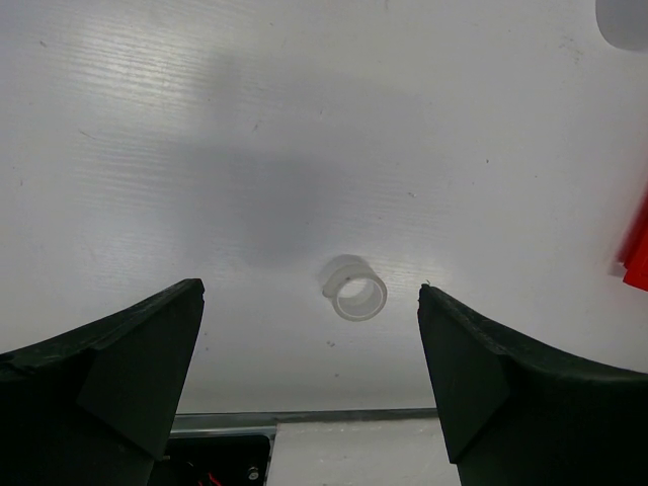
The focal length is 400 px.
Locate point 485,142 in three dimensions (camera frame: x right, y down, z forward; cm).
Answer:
(14.2, -9.2, 34.9)

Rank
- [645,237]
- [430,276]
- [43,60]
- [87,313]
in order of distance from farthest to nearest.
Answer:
[645,237]
[430,276]
[87,313]
[43,60]

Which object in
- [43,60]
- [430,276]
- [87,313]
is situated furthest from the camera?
[430,276]

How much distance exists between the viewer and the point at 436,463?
19.05 inches

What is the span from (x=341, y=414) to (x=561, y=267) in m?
0.28

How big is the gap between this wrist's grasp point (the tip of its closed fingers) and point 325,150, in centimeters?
19.1

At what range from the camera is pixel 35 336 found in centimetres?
31.3

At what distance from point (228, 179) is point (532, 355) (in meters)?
0.27

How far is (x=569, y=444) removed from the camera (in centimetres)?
6.1

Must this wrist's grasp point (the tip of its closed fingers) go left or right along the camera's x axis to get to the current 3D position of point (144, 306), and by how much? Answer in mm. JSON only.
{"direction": "left", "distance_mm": 45}

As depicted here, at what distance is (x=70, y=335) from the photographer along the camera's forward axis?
9.1cm

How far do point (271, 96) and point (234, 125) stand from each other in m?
0.04

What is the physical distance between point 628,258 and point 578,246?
7.5 cm

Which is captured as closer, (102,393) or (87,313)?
(102,393)

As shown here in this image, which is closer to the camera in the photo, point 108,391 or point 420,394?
point 108,391

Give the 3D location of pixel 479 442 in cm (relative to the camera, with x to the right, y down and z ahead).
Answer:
(3.6, 4.5, 9.1)

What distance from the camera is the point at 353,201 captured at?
33.8cm

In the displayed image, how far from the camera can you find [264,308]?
13.96 inches

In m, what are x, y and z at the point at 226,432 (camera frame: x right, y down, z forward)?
(-0.096, 0.184, 0.390)

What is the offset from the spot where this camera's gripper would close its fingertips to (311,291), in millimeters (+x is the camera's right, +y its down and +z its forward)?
(-5, 23, 210)

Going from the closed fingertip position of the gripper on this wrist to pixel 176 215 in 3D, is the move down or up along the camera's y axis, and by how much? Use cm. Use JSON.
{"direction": "up", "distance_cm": 4.1}

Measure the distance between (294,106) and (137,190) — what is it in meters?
0.13

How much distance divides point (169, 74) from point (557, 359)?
283mm

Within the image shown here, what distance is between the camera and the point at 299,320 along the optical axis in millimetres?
368

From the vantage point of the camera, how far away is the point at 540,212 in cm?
39.1

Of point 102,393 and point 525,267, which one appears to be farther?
point 525,267

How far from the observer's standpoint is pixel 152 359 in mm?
107
